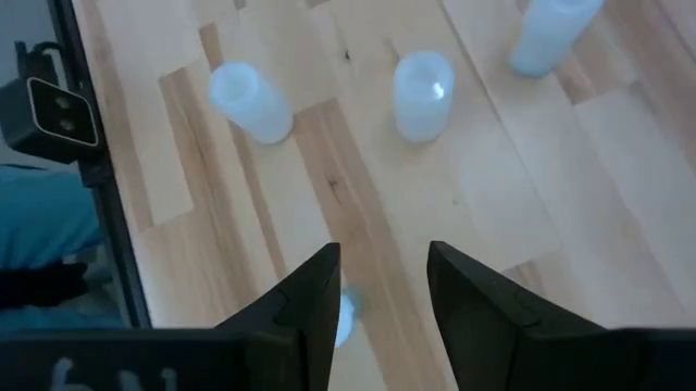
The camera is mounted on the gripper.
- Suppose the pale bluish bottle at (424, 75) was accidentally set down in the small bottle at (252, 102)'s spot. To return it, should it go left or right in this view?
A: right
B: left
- A: right
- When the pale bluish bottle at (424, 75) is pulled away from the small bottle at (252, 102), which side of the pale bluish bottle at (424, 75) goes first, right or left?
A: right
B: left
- A: right
